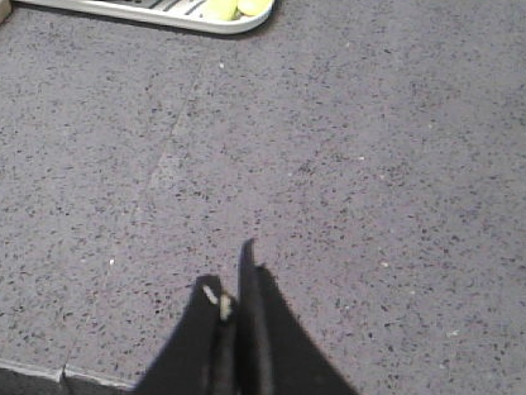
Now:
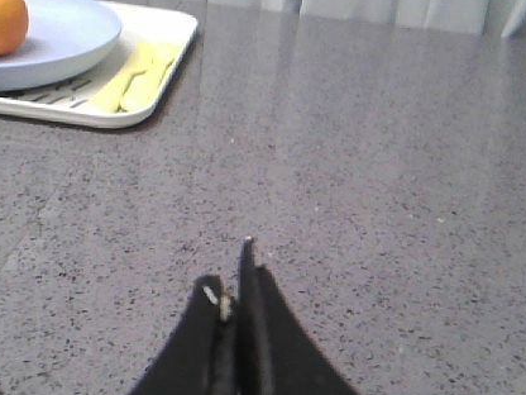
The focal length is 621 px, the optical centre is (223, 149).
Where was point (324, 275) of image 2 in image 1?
[433, 199]
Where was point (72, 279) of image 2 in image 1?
[206, 198]
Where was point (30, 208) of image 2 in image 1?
[164, 124]
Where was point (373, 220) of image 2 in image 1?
[487, 139]
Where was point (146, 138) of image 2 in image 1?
[263, 44]
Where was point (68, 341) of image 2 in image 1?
[207, 257]
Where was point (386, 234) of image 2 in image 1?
[498, 155]
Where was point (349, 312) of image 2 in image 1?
[455, 238]
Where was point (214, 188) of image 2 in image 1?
[329, 101]
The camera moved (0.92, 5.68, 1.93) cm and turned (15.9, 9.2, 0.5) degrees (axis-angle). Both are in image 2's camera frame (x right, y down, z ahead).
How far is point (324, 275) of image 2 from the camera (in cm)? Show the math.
Match in image 1: (433, 199)
Lens distortion: small
With the camera's turn undone = (433, 199) rotated by (-15.9, -9.2, -0.5) degrees = (337, 374)
Shift in y = 374 - 275 = 99 px
Pixels from centre = 374 - 149 = 225 px
Depth = (focal length · move down - pixels from centre · move ahead) / shift = (621 · 5.68 - 225 · 1.93) / 99 = (3527.28 - 434.25) / 99 = 3093.03 / 99 = 31.2 cm
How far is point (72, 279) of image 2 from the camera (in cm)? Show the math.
Match in image 1: (206, 198)
Lens distortion: small
With the camera's turn undone = (206, 198) rotated by (-15.9, -9.2, -0.5) degrees = (101, 384)
Shift in y = 384 - 279 = 105 px
Pixels from centre = 384 - 149 = 235 px
Depth = (focal length · move down - pixels from centre · move ahead) / shift = (621 · 5.68 - 235 · 1.93) / 105 = (3527.28 - 453.55) / 105 = 3073.73 / 105 = 29.3 cm
